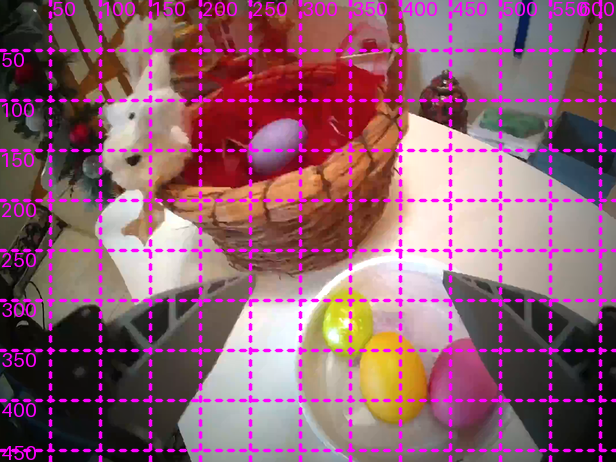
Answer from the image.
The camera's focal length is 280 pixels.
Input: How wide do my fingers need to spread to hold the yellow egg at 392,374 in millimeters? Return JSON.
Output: {"estimate_mm": 40}
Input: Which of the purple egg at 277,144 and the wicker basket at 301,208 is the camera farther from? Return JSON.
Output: {"estimate": "purple egg"}
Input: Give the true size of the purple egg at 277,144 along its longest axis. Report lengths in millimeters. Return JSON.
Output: {"estimate_mm": 53}
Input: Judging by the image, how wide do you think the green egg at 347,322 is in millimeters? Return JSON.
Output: {"estimate_mm": 34}
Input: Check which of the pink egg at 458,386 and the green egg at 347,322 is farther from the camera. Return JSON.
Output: {"estimate": "green egg"}
